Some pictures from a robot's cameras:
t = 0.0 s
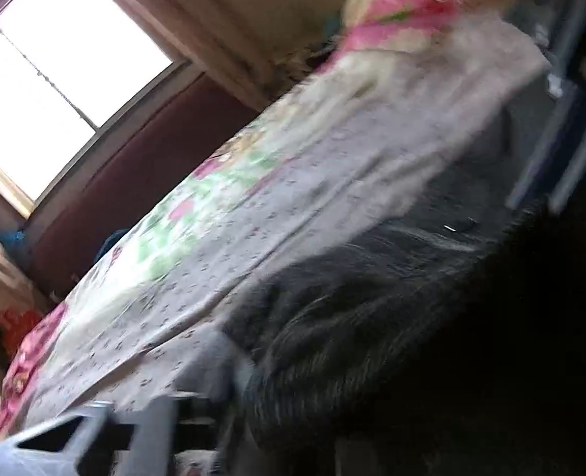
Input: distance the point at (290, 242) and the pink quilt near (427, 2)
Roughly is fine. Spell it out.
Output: Seventy centimetres.
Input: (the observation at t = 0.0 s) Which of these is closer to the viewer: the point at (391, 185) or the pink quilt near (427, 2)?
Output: The point at (391, 185).
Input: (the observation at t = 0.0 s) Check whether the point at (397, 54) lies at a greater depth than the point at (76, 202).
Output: No.
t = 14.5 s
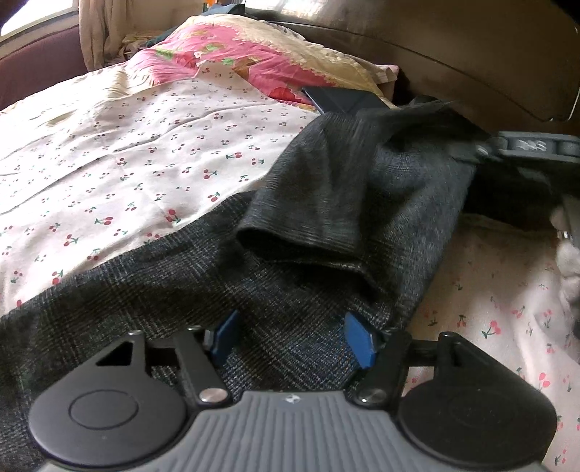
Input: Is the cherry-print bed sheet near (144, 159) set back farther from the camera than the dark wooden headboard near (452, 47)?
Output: No.
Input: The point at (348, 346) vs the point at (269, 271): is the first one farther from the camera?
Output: No.
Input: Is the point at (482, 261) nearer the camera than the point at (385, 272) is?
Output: No.
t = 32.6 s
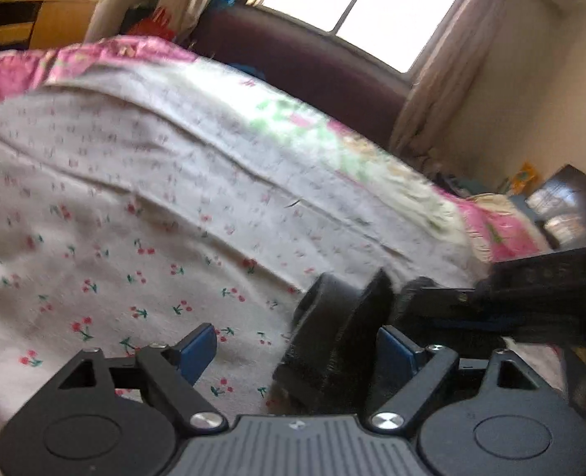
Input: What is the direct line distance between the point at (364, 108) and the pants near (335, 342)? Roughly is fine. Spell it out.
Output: Two hundred eight centimetres.
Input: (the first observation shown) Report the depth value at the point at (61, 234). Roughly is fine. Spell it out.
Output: One hundred eighty-eight centimetres.
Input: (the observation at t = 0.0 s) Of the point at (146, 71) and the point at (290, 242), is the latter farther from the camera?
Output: No.
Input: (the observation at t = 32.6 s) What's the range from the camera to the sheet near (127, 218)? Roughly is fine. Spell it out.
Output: Twenty-two centimetres.
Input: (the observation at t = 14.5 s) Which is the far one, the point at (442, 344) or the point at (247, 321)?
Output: The point at (247, 321).
